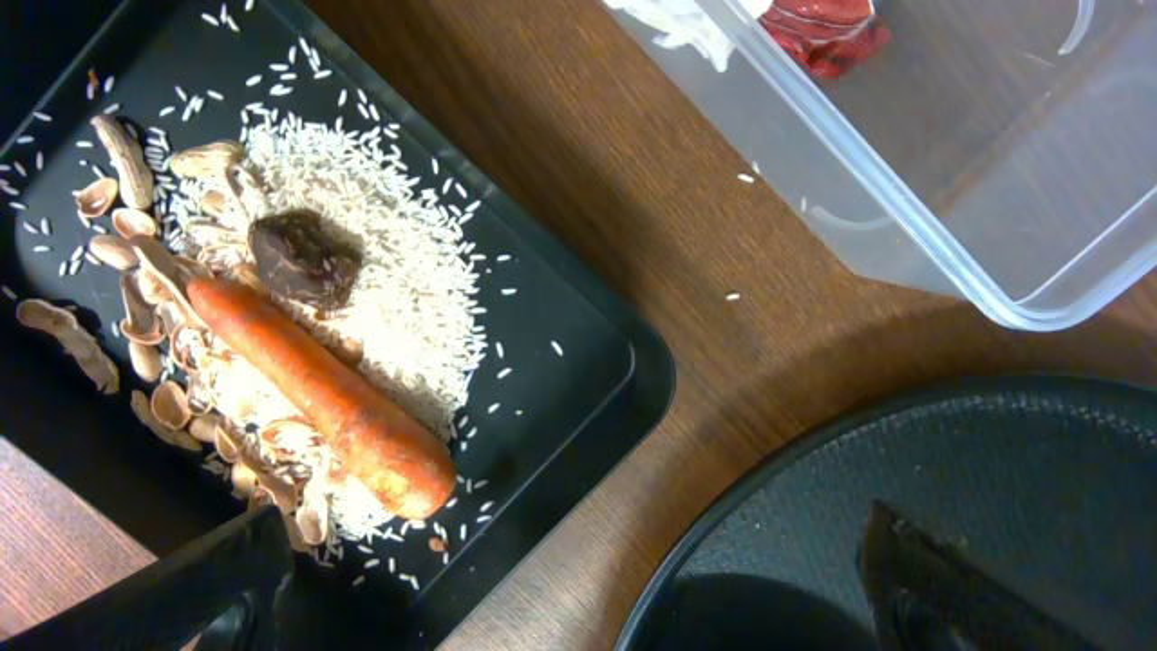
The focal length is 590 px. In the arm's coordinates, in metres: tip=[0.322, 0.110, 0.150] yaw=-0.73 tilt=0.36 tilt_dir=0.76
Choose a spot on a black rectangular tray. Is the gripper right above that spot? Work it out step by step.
Black rectangular tray: at (584, 398)
Spot straight below the gripper: (567, 372)
Gap right in the picture ≈ 0.007 m
Gap up in the picture ≈ -0.011 m
Picture right, in the arm's axes = (cos(yaw), sin(yaw)) = (cos(-0.73), sin(-0.73)) = (0.745, -0.667)
Picture up, in the arm's axes = (-sin(yaw), cos(yaw)) = (0.667, 0.745)
Move = gap right · picture right + gap up · picture up = 0.007 · (0.745, -0.667) + (-0.011) · (0.667, 0.745) = (-0.002, -0.013) m
Target = tip + move = (0.322, 0.110) + (-0.002, -0.013) = (0.320, 0.097) m
Length of the move = √((-0.002)² + (-0.013)²) = 0.013 m
Lined up (within 0.02 m)? 0.013 < 0.02, so yes
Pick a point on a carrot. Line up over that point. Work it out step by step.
Carrot: at (391, 452)
Spot straight below the gripper: (567, 372)
Gap right in the picture ≈ -0.067 m
Gap up in the picture ≈ -0.026 m
Picture right, in the arm's axes = (cos(yaw), sin(yaw)) = (cos(-0.73), sin(-0.73)) = (0.745, -0.667)
Picture up, in the arm's axes = (-sin(yaw), cos(yaw)) = (0.667, 0.745)
Move = gap right · picture right + gap up · picture up = -0.067 · (0.745, -0.667) + (-0.026) · (0.667, 0.745) = (-0.067, 0.025) m
Target = tip + move = (0.322, 0.110) + (-0.067, 0.025) = (0.255, 0.135) m
Length of the move = √((-0.067)² + 0.025²) = 0.072 m
Already lined up (within 0.02 m)? 0.072 ≥ 0.02, so no
